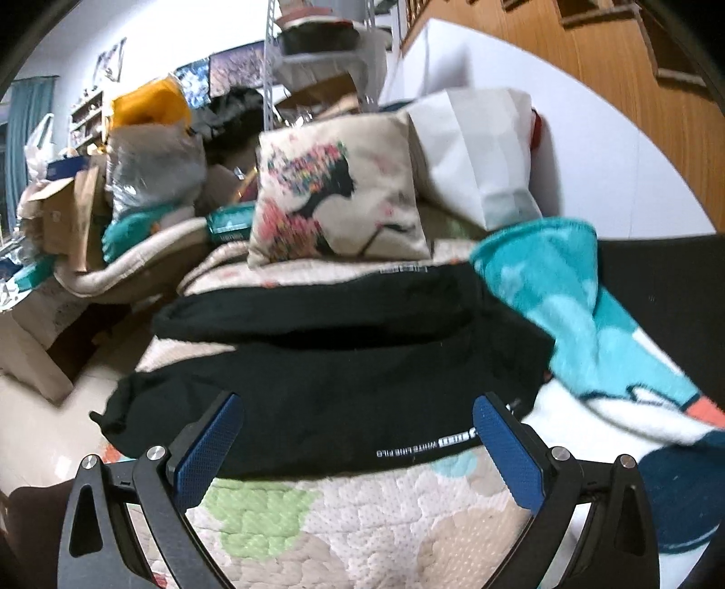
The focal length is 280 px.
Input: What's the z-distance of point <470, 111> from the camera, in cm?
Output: Maybe 44.9 centimetres.
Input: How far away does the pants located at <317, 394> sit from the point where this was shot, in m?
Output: It's 0.277 metres away.
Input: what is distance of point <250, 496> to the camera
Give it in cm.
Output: Depth: 18.5 centimetres.
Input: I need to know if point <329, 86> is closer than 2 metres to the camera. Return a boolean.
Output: True
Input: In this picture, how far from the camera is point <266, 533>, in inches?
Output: 6.2 inches or so.
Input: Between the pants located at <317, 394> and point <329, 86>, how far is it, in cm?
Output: Estimated: 112.9 centimetres.
